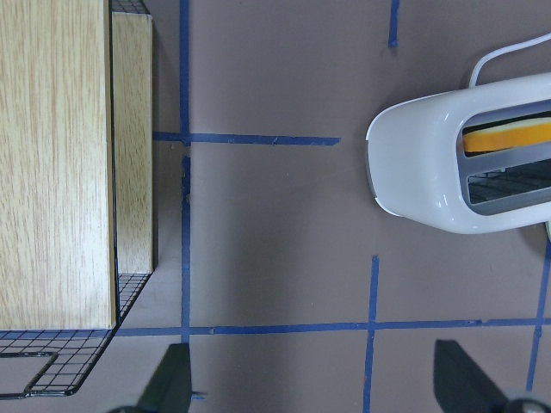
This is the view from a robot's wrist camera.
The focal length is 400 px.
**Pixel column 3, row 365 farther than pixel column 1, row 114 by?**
The gap is 19.9 cm.

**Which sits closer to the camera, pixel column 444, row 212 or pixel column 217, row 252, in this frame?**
Pixel column 444, row 212 sits closer.

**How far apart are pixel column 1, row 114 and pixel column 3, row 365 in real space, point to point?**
About 35.3 cm apart.

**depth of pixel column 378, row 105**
Roughly 48.5 cm.

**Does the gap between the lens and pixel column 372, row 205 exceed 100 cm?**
no

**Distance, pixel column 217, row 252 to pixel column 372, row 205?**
That's roughly 20.3 cm.

